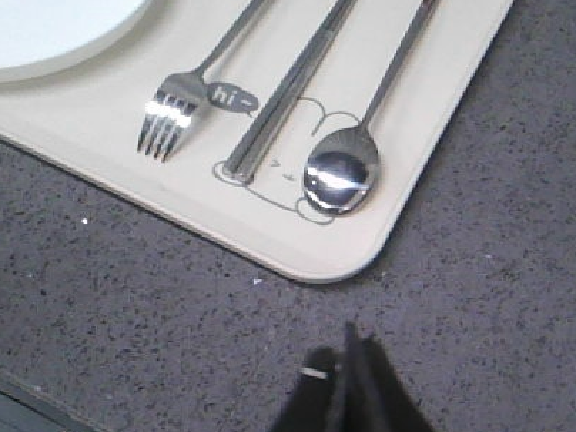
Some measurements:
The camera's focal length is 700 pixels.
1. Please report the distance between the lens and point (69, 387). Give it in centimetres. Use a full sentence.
Along the camera's viewing axis, point (69, 387) is 30.1 centimetres out.
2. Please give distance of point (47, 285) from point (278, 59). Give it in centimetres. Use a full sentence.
The direct distance between point (47, 285) and point (278, 59) works out to 17.4 centimetres.
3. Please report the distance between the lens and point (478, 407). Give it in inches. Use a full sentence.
Point (478, 407) has a depth from the camera of 11.7 inches.
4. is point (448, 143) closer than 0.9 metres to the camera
yep
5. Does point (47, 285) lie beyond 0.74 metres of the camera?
nope
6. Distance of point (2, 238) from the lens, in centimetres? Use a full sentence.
Measured from the camera, point (2, 238) is 33.7 centimetres away.
